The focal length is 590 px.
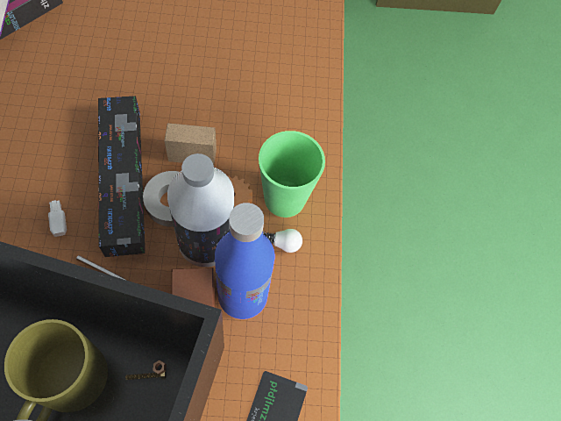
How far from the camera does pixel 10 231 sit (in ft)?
2.391

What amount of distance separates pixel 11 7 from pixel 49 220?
32.5cm

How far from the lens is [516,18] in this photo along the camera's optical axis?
1.959m

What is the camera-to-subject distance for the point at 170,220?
729 mm

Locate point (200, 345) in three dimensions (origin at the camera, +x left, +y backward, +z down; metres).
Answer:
(0.071, -0.520, 0.118)

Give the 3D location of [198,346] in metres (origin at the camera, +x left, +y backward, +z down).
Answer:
(0.072, -0.520, 0.120)

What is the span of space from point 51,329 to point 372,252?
1.083m

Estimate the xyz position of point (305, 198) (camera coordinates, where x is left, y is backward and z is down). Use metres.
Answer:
(-0.030, -0.714, -0.014)

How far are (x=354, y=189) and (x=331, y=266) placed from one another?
3.060 feet

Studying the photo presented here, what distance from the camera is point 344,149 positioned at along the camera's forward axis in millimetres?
1705

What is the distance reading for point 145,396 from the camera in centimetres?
65.8

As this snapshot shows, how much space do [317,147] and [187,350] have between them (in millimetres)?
279

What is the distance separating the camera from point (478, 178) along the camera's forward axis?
1.697 m

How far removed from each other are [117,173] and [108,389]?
0.839 ft

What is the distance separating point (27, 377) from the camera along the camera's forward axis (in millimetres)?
621

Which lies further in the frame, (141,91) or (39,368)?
(141,91)

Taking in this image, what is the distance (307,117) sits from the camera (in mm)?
829

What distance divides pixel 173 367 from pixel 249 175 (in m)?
0.262

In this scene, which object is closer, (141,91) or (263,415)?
(263,415)

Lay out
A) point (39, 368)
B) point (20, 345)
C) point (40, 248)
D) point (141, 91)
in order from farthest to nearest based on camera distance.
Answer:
point (141, 91) > point (40, 248) > point (39, 368) > point (20, 345)

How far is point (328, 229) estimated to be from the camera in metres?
0.760

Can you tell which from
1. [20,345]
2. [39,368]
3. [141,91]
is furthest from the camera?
[141,91]
